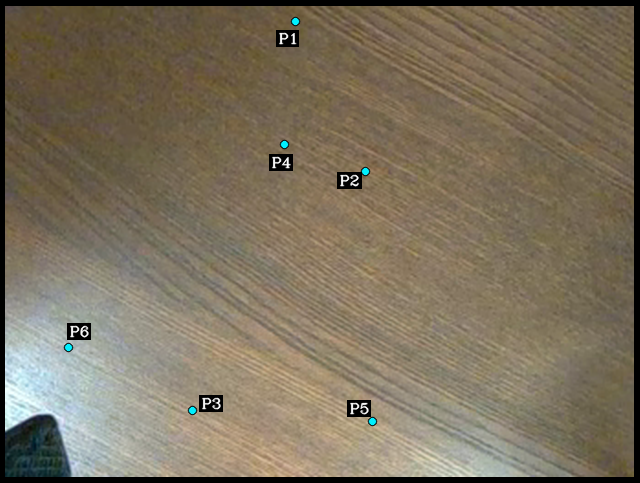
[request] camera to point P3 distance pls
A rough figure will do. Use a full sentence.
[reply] The z-distance from the camera to point P3 is 14 inches.
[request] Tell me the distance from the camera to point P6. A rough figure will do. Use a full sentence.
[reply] Relative to the camera, point P6 sits at a depth of 14 inches.
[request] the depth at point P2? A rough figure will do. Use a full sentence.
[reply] As far as I can tell, point P2 is 12 inches from the camera.
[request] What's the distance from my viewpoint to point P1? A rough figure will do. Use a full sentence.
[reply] The range from the camera to point P1 is 12 inches.
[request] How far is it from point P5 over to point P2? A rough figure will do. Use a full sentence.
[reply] The distance separating point P5 and point P2 is roughly 6 inches.
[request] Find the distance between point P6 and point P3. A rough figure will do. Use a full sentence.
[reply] The actual distance between point P6 and point P3 is close to 3 inches.
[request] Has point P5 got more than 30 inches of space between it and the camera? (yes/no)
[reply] No.
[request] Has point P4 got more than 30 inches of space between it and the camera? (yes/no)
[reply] No.
